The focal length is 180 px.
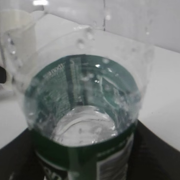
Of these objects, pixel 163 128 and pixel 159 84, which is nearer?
pixel 163 128

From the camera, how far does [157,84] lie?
29.3cm

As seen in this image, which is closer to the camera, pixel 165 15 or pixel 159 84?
pixel 159 84

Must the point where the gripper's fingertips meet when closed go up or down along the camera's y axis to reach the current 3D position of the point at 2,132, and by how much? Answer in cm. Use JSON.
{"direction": "down", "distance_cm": 3.3}

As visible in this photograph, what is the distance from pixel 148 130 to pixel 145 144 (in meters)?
0.012

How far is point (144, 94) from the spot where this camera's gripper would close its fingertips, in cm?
17.2

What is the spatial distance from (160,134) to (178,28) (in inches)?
9.48

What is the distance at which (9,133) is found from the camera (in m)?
0.234

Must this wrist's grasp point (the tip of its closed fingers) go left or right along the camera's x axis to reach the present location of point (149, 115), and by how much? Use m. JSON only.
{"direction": "right", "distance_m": 0.079}

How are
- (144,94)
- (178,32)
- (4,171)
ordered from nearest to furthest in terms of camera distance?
(4,171), (144,94), (178,32)

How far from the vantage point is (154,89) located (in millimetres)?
284

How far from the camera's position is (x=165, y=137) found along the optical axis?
0.210 m

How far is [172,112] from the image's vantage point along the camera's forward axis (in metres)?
0.240

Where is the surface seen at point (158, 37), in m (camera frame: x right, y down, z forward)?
(0.148, -0.112, 0.398)

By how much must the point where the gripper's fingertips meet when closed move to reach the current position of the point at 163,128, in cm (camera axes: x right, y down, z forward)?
(8.9, 2.4, 9.9)

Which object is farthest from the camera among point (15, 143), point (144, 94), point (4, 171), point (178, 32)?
point (178, 32)

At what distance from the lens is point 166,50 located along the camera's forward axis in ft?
1.281

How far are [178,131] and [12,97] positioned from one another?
24.2 cm

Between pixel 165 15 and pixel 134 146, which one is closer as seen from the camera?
pixel 134 146

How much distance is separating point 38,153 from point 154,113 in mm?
191

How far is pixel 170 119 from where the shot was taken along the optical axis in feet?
0.758

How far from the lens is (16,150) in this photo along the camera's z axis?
0.076 meters

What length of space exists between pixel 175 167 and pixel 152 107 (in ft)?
0.644

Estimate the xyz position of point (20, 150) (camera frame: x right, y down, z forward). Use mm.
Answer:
(-28, 25, 76)

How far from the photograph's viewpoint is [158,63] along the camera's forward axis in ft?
1.144

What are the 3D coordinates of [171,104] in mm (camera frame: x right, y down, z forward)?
(110, 19, 253)

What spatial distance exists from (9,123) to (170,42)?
338 millimetres
